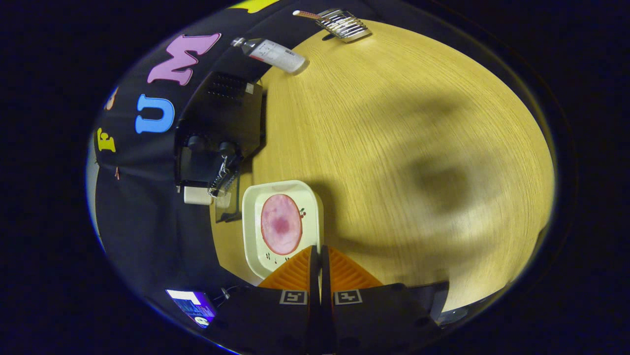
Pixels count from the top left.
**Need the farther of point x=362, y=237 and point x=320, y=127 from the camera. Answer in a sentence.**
Of point x=362, y=237 and point x=320, y=127, the more distant from the viewpoint is point x=320, y=127.

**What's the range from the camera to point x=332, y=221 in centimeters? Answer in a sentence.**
The camera sees point x=332, y=221 at a depth of 20.1 cm.

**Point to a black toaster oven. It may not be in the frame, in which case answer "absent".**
x=224, y=116

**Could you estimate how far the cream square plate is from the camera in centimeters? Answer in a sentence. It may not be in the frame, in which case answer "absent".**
The estimated depth of the cream square plate from the camera is 22.6 cm.

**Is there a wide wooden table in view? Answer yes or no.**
Yes.

